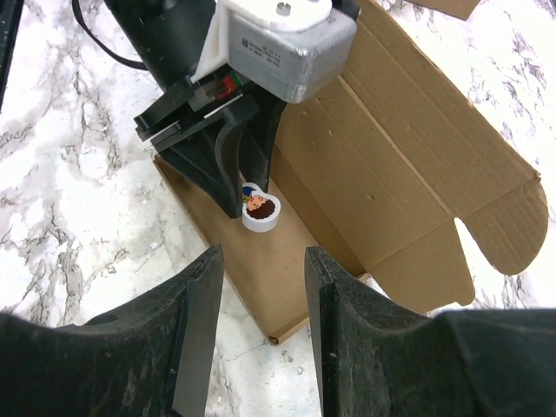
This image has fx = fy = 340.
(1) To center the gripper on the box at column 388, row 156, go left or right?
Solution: Right.
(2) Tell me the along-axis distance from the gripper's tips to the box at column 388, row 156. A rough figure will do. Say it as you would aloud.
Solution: Eight centimetres.
